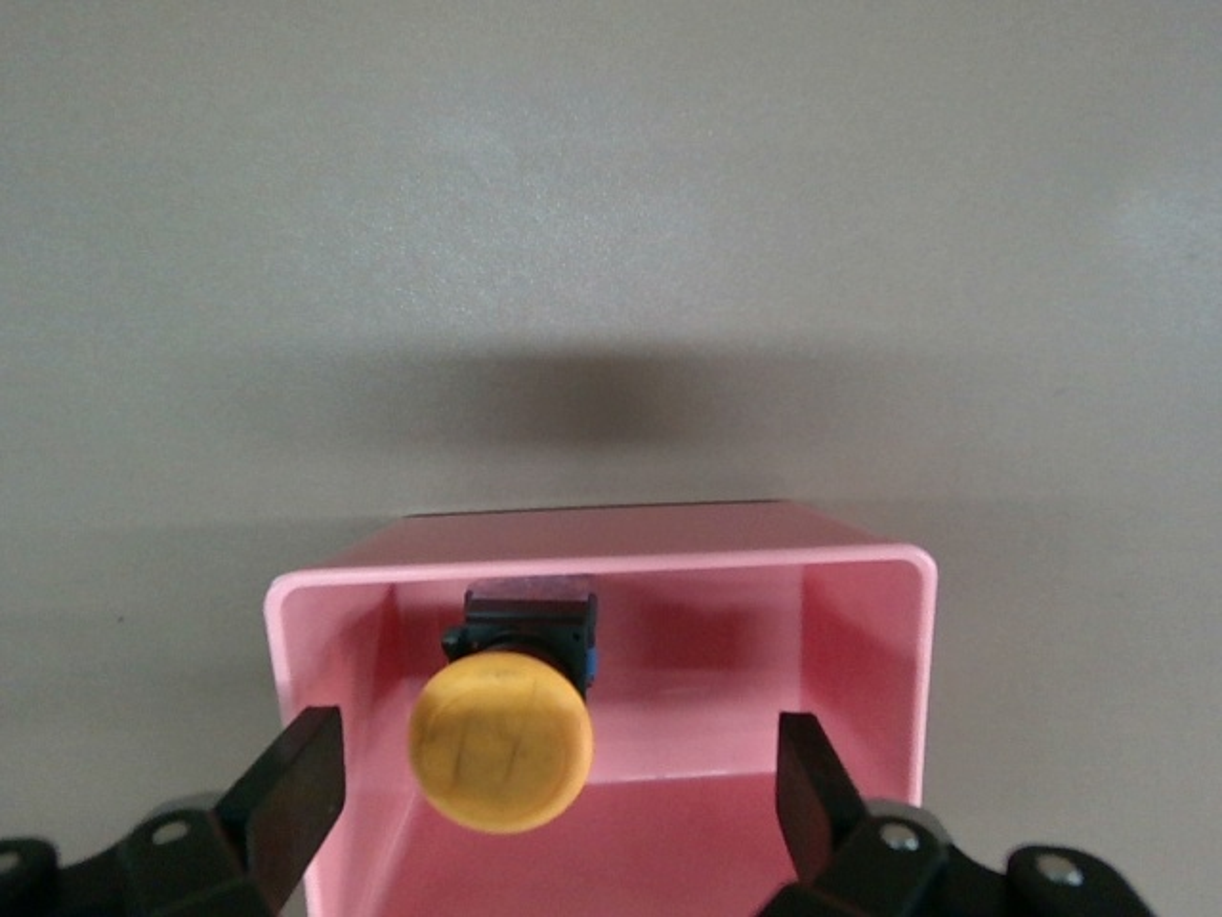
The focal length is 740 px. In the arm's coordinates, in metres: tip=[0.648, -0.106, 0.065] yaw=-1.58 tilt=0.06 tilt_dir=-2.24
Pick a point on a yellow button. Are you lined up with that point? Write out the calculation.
Yellow button: pixel (501, 740)
Going straight down, the gripper lands at: (567, 730)
Offset right in the picture: about -0.013 m
Offset up in the picture: about 0.006 m
Picture right, in the arm's axes = (cos(yaw), sin(yaw)) = (cos(-1.58), sin(-1.58)) = (-0.009, -1.000)
Picture up, in the arm's axes = (-sin(yaw), cos(yaw)) = (1.000, -0.009)
Move = offset right * picture right + offset up * picture up = -0.013 * (-0.009, -1.000) + 0.006 * (1.000, -0.009) = (0.006, 0.013) m
Target = tip + move = (0.648, -0.106) + (0.006, 0.013) = (0.654, -0.093) m
Length of the move = sqrt(0.006^2 + 0.013^2) = 0.014 m
Lined up (within 0.02 m)? 0.014 < 0.02, so yes
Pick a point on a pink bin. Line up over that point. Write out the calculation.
Pink bin: pixel (877, 631)
Going straight down, the gripper lands at: (567, 730)
Offset right in the picture: about 0.077 m
Offset up in the picture: about 0.014 m
Picture right, in the arm's axes = (cos(yaw), sin(yaw)) = (cos(-1.58), sin(-1.58)) = (-0.009, -1.000)
Picture up, in the arm's axes = (-sin(yaw), cos(yaw)) = (1.000, -0.009)
Move = offset right * picture right + offset up * picture up = 0.077 * (-0.009, -1.000) + 0.014 * (1.000, -0.009) = (0.013, -0.077) m
Target = tip + move = (0.648, -0.106) + (0.013, -0.077) = (0.661, -0.183) m
Length of the move = sqrt(0.013^2 + (-0.077)^2) = 0.078 m
Lined up before the move (within 0.02 m)? 0.078 >= 0.02, so no
